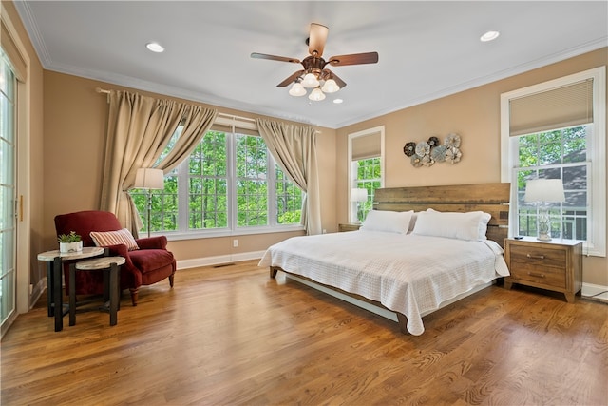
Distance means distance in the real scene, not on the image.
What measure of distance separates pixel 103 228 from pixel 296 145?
3.45 meters

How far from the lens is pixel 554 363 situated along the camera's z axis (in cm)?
183

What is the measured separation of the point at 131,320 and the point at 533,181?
14.2 ft

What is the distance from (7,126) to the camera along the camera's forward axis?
2.44 m

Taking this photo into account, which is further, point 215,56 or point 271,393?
point 215,56

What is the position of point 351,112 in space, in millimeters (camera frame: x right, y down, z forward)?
(918, -1727, 5332)

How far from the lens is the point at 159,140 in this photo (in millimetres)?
4000

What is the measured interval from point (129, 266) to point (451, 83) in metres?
4.71

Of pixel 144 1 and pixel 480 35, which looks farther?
pixel 480 35

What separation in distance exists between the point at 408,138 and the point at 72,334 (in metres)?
4.95

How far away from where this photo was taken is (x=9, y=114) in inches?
97.3

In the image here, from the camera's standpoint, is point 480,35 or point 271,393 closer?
point 271,393

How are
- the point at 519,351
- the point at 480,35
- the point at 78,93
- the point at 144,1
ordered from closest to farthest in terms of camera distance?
the point at 519,351, the point at 144,1, the point at 480,35, the point at 78,93

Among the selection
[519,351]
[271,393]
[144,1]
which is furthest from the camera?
[144,1]

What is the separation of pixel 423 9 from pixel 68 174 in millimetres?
4393

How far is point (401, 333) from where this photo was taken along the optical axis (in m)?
2.26

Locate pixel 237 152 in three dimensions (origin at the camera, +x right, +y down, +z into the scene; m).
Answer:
(-1.17, -0.90, 4.95)

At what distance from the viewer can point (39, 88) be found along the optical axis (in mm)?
3205

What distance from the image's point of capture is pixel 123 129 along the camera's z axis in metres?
3.74

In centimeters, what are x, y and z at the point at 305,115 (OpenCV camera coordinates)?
(3, -173, 550)

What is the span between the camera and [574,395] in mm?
1544

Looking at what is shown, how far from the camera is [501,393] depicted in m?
1.56

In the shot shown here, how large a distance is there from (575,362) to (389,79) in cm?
347
